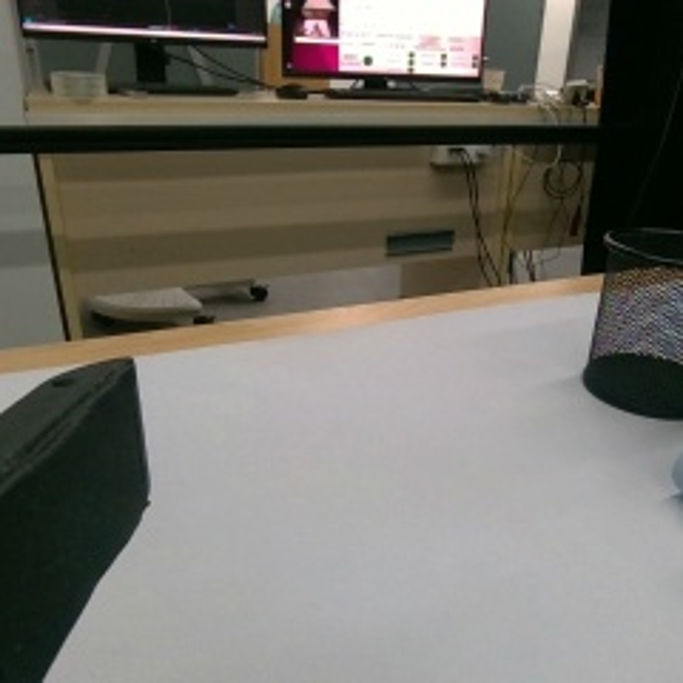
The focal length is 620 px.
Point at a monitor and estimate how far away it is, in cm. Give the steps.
Pixel: (374, 41)
Edges: (283, 44), (482, 44)
Apparent size = 482 - 283 = 199 px
True size: about 59.9 cm
Depth = focal length * true size / apparent size = 620 * 59.9 / 199 = 186.6 cm
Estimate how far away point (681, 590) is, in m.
0.25
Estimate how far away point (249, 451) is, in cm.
32.8
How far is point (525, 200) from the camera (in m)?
1.78
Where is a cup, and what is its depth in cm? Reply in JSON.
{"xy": [675, 274], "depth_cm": 33.9}
